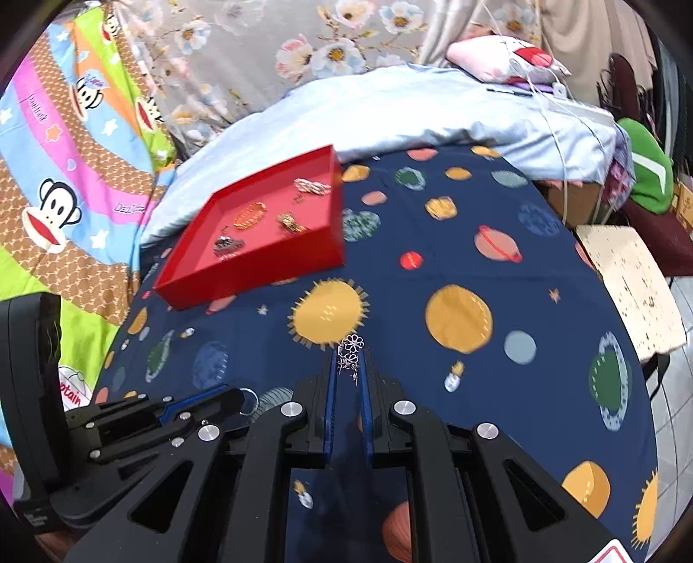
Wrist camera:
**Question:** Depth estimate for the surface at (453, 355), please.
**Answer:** Depth: 17.1cm.

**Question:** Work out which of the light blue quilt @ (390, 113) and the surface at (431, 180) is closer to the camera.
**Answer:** The surface at (431, 180) is in front.

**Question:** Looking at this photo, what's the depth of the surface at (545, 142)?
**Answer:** 32.5cm or so.

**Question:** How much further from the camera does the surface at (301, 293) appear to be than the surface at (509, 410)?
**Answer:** by 11.8cm

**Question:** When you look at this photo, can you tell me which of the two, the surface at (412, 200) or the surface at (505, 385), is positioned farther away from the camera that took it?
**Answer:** The surface at (412, 200) lies farther out.

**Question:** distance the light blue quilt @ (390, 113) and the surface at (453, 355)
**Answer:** About 52.9cm apart.

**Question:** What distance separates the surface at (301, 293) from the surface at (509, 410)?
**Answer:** Close to 20.1cm.

